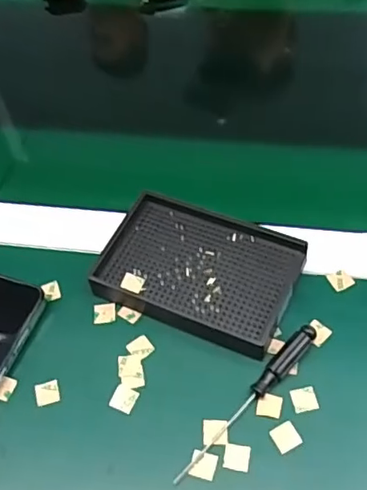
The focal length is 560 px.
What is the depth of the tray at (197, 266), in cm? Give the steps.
Edge pixels: (114, 234), (288, 303)
Actual size across the view: about 13.8 cm
Size in the image = sqrt((288 - 114)^2 + (303 - 234)^2) = 187 px
Distance from the camera = focal length * actual size / size in the image = 560 * 13.8 / 187 = 41.3 cm
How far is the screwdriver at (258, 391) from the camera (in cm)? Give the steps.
Edge pixels: (310, 324), (177, 484)
Actual size across the view: about 13.4 cm
Size in the image = sqrt((310 - 177)^2 + (484 - 324)^2) = 208 px
Distance from the camera = focal length * actual size / size in the image = 560 * 13.4 / 208 = 36.1 cm
